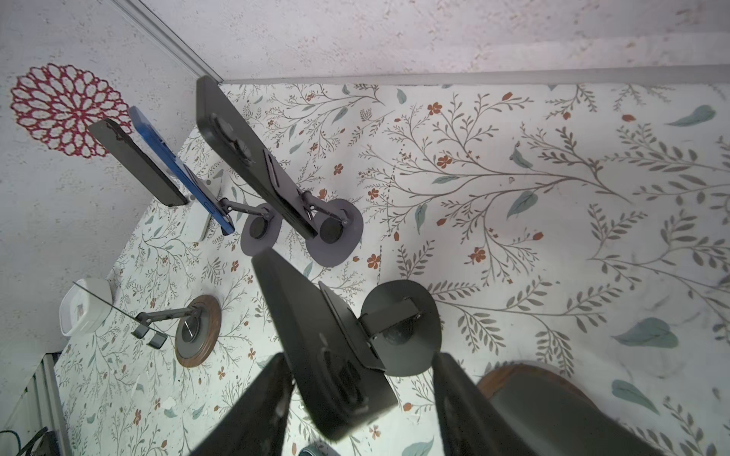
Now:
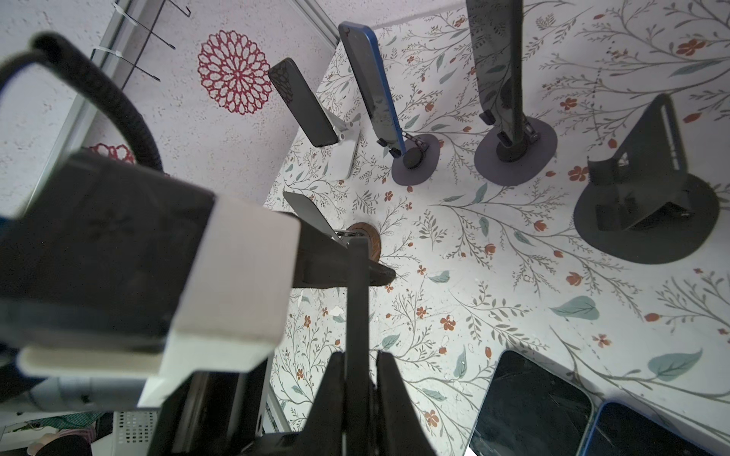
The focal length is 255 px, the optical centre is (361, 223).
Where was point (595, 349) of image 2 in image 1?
[370, 441]
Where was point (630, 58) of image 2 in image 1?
[412, 161]
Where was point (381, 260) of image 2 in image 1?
[219, 340]
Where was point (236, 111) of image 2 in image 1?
[77, 154]
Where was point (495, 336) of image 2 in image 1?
[301, 430]
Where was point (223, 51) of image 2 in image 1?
[55, 86]
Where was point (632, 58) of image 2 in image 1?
[413, 162]
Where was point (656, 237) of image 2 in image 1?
[414, 329]
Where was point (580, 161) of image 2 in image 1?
[375, 249]
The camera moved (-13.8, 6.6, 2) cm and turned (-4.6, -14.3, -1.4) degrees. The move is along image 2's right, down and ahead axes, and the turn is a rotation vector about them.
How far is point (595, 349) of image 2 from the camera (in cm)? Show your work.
Match in image 1: (370, 441)
Lens distortion: small, but non-square pixels can throw off triangulation
Estimated depth ≈ 21.8 cm
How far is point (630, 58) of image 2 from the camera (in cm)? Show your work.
Match in image 1: (412, 161)
Lens distortion: small, but non-square pixels can throw off triangulation
Estimated depth ≈ 26.2 cm
